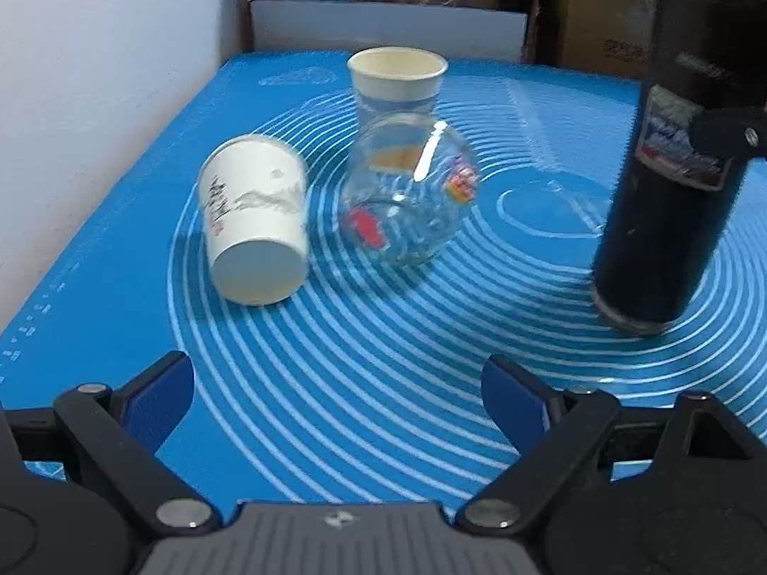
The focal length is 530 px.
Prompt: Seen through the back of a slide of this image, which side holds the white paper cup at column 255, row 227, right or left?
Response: right

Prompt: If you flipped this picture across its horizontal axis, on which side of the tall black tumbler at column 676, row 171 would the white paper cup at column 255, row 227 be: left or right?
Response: left

